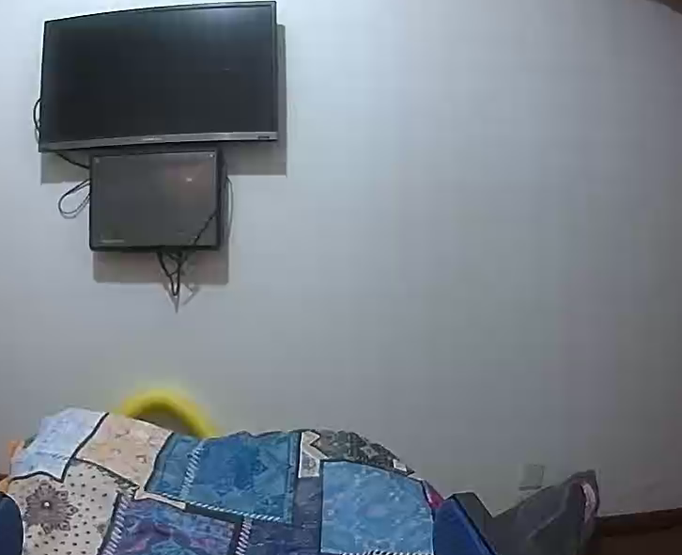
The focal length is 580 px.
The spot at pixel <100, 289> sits 1.64 m from the camera.
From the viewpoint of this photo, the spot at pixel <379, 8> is 1.69 m away.
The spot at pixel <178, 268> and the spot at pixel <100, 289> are 0.25 m apart.
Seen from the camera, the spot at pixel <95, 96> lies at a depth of 1.54 m.
